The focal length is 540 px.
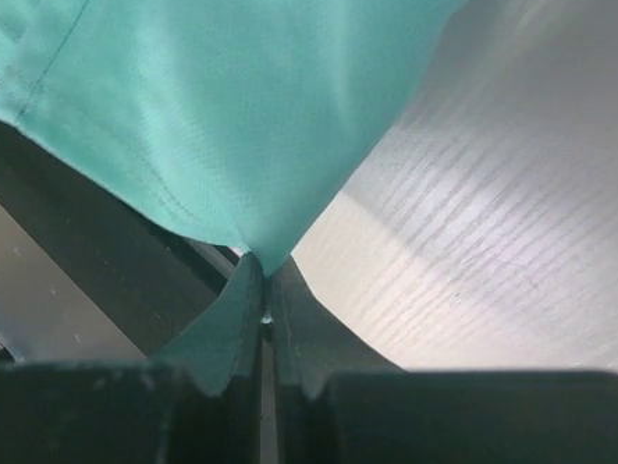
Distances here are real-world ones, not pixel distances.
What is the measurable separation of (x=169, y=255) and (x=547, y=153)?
202 mm

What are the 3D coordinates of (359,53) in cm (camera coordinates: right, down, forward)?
(1.3, -4.7, 14.2)

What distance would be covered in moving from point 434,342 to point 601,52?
0.118 metres

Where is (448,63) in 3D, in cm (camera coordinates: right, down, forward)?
(3.6, -4.4, 14.0)

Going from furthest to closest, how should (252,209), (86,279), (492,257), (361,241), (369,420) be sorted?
(86,279), (361,241), (492,257), (252,209), (369,420)

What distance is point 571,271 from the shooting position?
15.5cm

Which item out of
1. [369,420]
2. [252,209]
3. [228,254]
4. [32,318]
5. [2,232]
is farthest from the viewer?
[32,318]

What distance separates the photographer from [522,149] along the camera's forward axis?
14.3 cm

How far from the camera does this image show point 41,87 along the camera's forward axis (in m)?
0.156

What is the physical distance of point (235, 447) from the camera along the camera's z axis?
54 millimetres

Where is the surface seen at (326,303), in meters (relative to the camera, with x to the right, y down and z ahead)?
(0.007, 0.029, 0.231)

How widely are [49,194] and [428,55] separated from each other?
27.7 cm

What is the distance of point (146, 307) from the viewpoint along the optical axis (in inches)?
13.03

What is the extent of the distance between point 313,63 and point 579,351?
11.6cm

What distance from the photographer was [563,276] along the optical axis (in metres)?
0.158

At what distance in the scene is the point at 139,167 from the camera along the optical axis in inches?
6.22

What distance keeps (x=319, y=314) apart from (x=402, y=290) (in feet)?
0.342

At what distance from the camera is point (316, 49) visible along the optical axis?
146 mm

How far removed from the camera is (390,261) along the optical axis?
195mm

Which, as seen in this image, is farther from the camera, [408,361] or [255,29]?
[408,361]

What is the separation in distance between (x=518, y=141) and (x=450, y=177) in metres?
0.024

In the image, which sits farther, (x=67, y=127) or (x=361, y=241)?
(x=361, y=241)

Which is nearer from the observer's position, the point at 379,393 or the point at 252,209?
the point at 379,393
